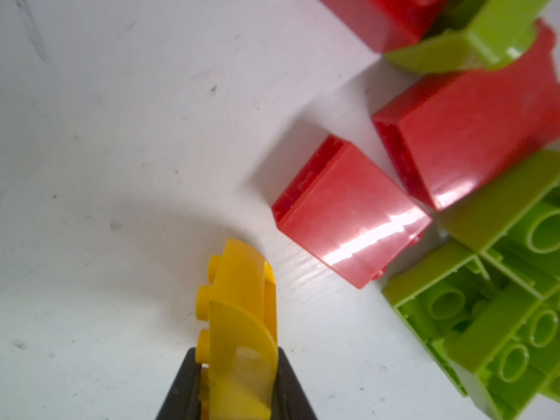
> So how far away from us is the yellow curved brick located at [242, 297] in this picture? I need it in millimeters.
71mm
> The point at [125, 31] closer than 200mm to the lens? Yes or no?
yes
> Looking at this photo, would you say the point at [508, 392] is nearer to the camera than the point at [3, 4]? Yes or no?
no
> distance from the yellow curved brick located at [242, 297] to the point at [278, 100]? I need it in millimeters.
57mm
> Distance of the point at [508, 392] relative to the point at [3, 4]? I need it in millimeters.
199mm
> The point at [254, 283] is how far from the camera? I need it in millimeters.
79mm
